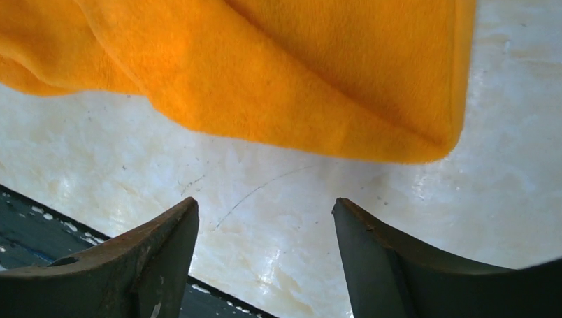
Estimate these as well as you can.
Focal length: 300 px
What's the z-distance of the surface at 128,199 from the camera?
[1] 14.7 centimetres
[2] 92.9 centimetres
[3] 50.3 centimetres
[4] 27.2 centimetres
4

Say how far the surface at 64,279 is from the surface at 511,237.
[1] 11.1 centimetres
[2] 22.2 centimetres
2

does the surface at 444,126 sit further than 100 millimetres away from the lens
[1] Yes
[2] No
1

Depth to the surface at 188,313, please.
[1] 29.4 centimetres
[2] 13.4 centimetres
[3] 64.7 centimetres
1

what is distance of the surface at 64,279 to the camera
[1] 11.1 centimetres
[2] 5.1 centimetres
2

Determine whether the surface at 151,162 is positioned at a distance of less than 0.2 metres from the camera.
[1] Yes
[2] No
2

